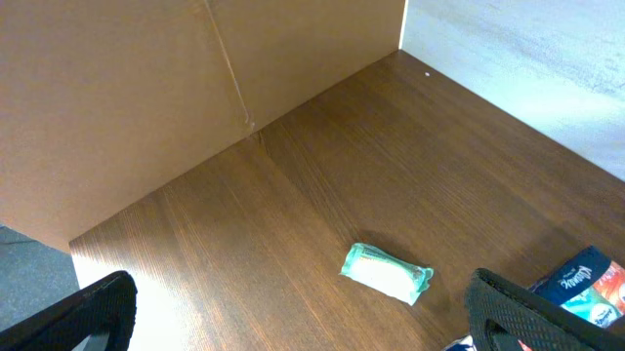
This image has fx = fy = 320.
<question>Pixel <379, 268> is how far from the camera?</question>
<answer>42.9 cm.</answer>
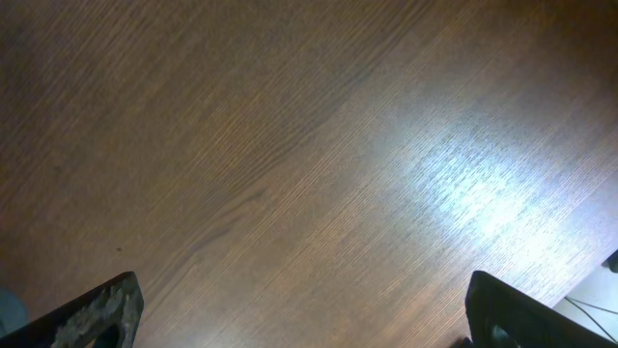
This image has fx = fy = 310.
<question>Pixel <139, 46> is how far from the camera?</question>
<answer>27.1 cm.</answer>
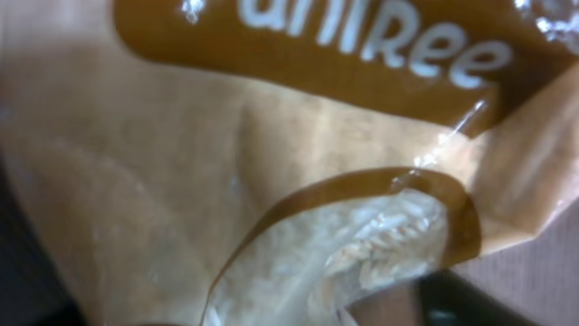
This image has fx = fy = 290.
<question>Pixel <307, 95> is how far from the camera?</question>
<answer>4.8 cm.</answer>
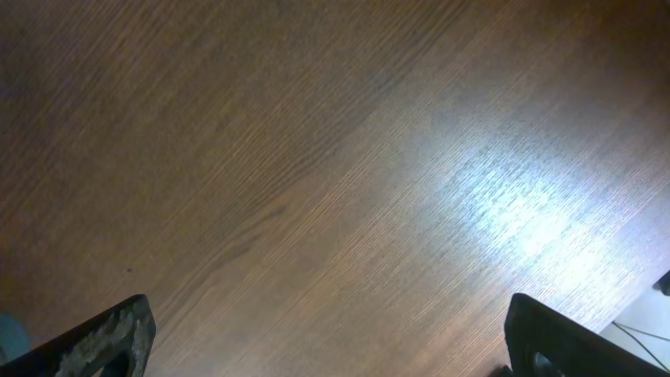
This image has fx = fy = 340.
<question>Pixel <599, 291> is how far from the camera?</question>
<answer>37.9 cm.</answer>
